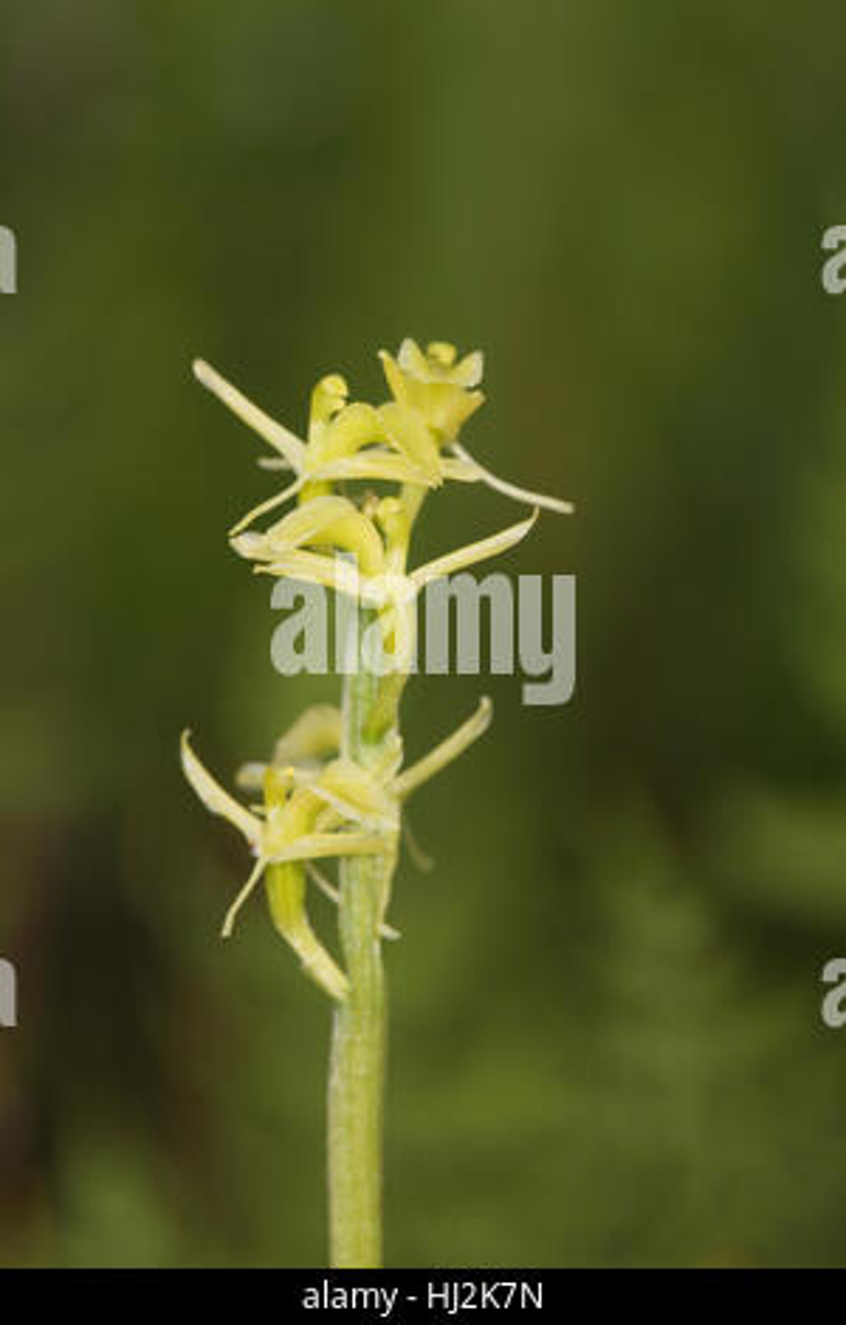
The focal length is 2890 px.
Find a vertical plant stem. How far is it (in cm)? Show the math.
Pixel: (356, 1024)
Edges: (356, 1267), (362, 613)
Span in pixels = sqrt((362 - 356)^2 + (1267 - 613)^2) = 654 px
Actual span ≈ 2.7 cm
Distance = focal length * actual span / span in pixels = 2890 * 2.7 / 654 = 11.9 cm
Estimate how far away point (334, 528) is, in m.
0.122
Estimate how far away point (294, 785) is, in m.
0.123
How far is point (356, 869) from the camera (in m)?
0.121
